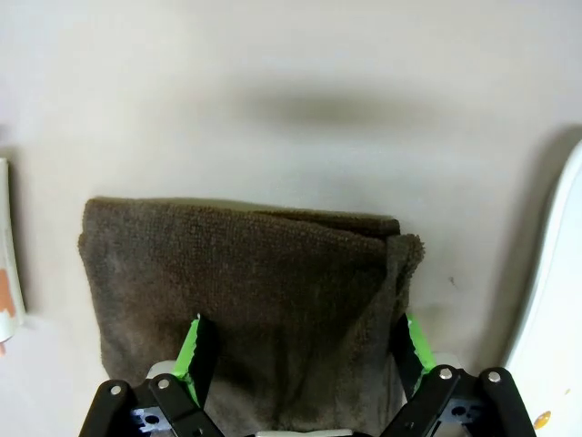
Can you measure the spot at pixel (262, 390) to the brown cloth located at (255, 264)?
approx. 6.3 cm
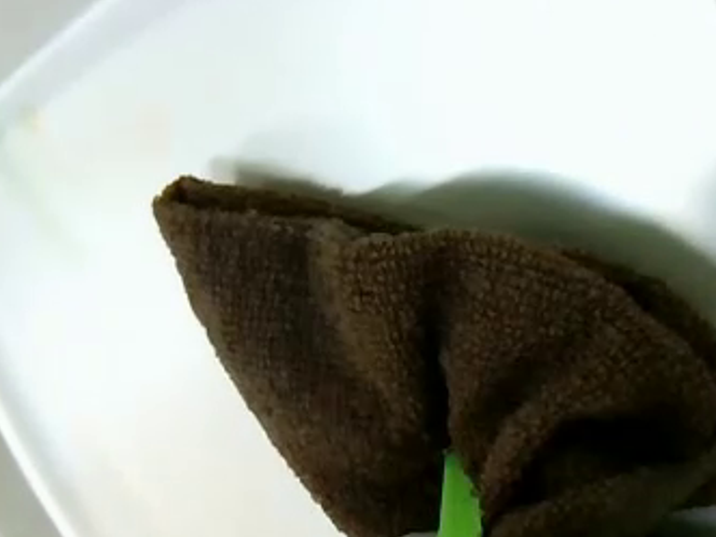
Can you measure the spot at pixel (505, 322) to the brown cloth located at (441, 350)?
approx. 1.4 cm
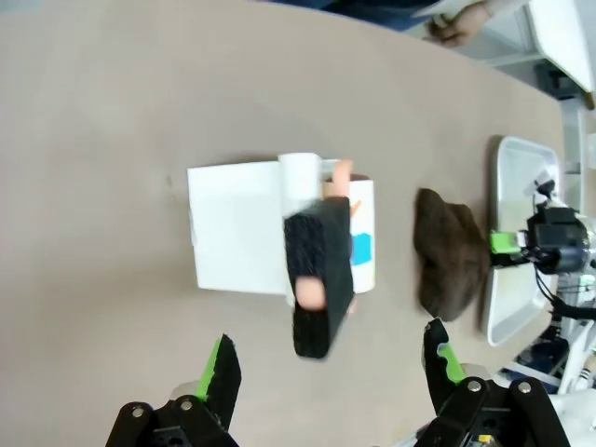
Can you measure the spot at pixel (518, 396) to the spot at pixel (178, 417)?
approx. 10.1 cm
